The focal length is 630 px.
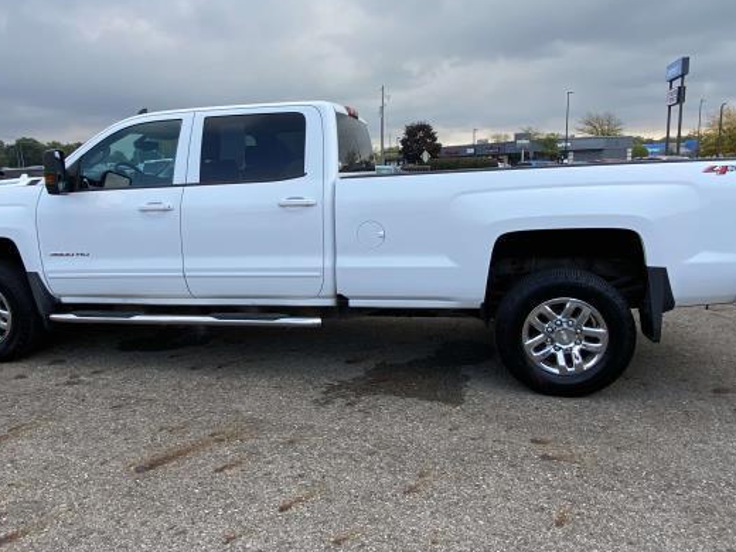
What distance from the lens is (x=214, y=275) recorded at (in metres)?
4.66

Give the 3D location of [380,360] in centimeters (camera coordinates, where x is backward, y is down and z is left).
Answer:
(-515, 69, -10)

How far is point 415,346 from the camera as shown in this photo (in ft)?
18.2

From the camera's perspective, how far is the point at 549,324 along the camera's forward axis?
167 inches

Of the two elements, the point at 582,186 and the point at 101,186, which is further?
the point at 101,186

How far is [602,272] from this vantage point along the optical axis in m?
4.47

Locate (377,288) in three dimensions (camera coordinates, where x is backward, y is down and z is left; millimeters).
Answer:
(-4438, 85, -63)

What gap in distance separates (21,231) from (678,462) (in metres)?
4.88

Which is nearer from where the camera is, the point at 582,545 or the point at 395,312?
the point at 582,545

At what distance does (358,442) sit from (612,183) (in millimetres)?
2240

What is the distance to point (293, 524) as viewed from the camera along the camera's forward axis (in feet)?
9.27

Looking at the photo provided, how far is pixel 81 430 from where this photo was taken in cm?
382

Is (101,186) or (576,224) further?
(101,186)

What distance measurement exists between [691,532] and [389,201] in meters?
2.54

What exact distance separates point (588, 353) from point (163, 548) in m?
2.91

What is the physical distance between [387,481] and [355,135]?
310 centimetres

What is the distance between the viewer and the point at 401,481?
3181 mm

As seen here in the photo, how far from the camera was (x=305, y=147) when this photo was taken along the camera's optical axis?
4.58 meters

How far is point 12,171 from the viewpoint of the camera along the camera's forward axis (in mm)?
13893

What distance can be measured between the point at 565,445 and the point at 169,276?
3.03 metres

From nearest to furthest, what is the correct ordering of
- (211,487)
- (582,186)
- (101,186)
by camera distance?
(211,487), (582,186), (101,186)

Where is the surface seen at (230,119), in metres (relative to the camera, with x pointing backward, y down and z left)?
(-4.75, -1.19, 1.05)

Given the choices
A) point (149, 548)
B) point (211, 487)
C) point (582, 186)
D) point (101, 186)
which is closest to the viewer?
point (149, 548)
